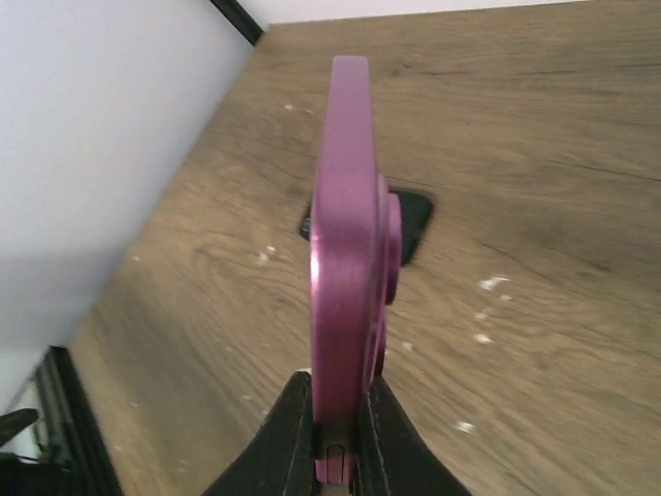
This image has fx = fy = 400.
how far away is pixel (436, 441) from the camera in this shot
[1] 302mm [2] 200mm
[1]
400mm: is pixel (36, 160) farther than that from the camera?
[1] No [2] Yes
[2]
Between pixel (464, 275) and pixel (223, 255), what's closest to the camera?
[1] pixel (464, 275) [2] pixel (223, 255)
[1]
Give me the direct distance from pixel (464, 275) to pixel (36, 48).
[1] 997mm [2] 1423mm [3] 699mm [4] 2031mm
[3]
Tell me the distance between pixel (436, 441) and pixel (36, 160).
[1] 338mm [2] 720mm [3] 75mm [4] 159mm
[2]
camera to pixel (170, 295) distance pls
[1] 1031mm [2] 589mm [3] 337mm
[2]
